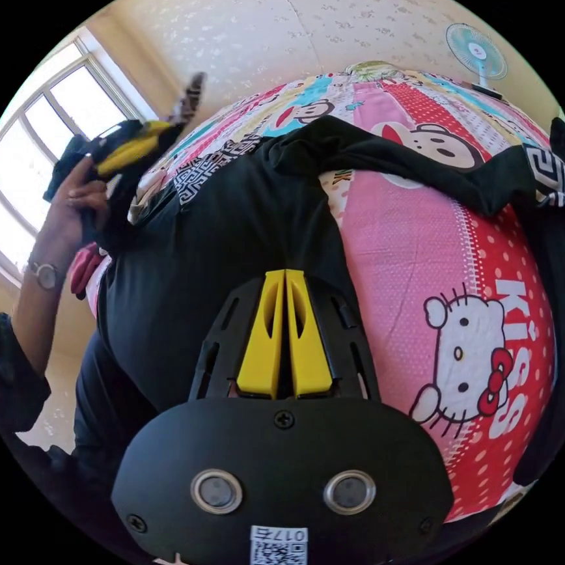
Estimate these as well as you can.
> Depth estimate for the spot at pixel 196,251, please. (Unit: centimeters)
18.9cm
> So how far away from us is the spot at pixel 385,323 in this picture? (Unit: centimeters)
9.5cm
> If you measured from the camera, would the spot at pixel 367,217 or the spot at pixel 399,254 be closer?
the spot at pixel 399,254
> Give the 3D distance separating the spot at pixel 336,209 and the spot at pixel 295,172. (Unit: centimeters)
6.4cm
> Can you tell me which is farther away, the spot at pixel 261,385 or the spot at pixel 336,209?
the spot at pixel 336,209
